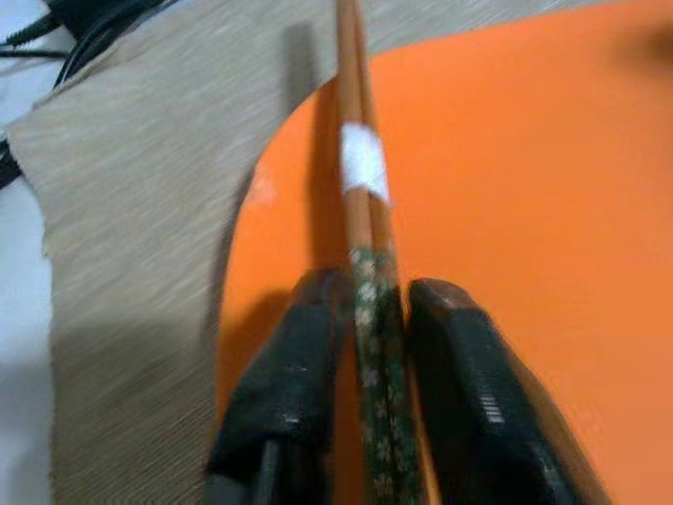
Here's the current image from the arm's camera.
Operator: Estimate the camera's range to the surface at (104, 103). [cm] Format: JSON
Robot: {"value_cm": 23.2}
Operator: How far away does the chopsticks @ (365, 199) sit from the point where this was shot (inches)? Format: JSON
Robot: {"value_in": 4.6}
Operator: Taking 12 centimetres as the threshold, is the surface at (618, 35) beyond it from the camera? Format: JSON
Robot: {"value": true}
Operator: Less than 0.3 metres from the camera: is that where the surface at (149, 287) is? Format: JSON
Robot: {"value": true}
